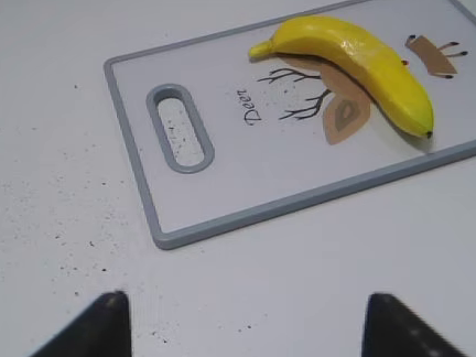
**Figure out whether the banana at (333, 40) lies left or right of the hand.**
right

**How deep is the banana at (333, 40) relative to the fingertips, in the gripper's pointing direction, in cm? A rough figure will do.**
about 40 centimeters

